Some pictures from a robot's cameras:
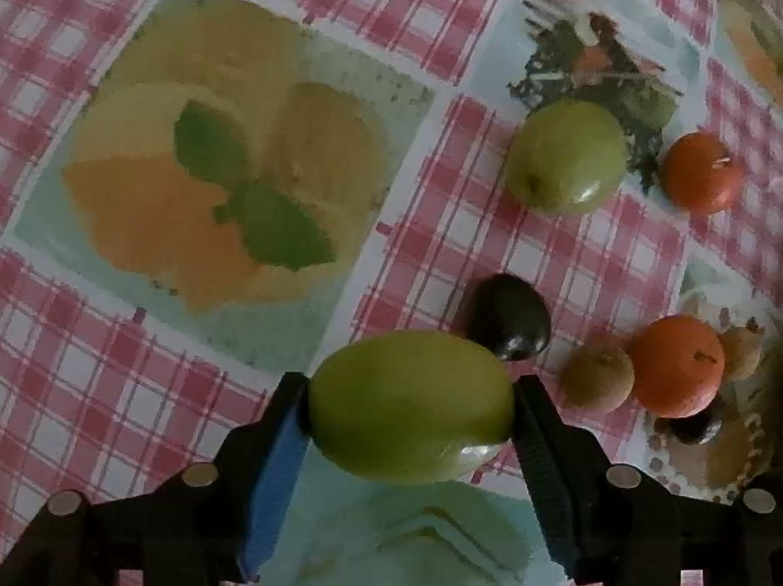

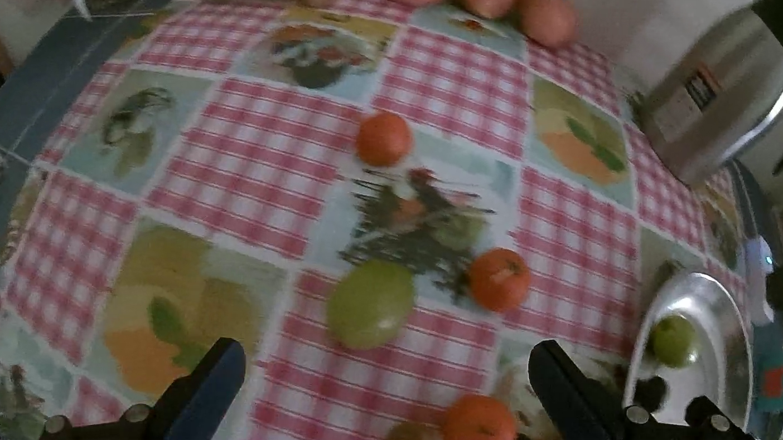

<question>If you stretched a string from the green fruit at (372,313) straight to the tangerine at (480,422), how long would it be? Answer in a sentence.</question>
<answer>My estimate is 76 mm.</answer>
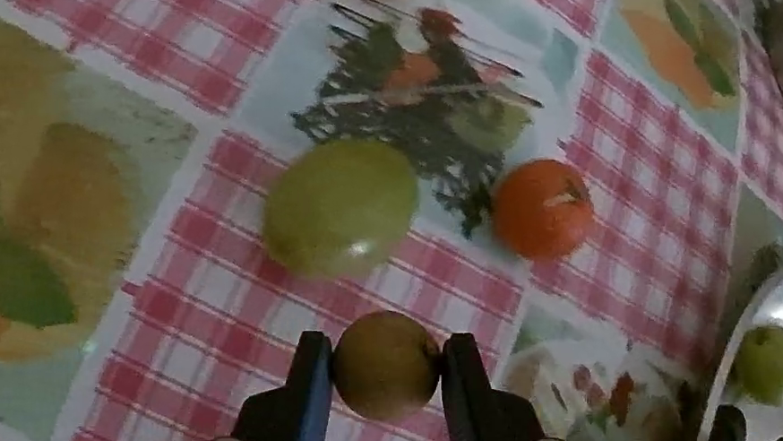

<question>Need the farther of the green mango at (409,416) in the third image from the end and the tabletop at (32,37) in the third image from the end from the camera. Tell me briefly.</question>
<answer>The tabletop, I'd say.</answer>
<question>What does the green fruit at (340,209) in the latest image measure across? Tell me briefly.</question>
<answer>44 mm</answer>
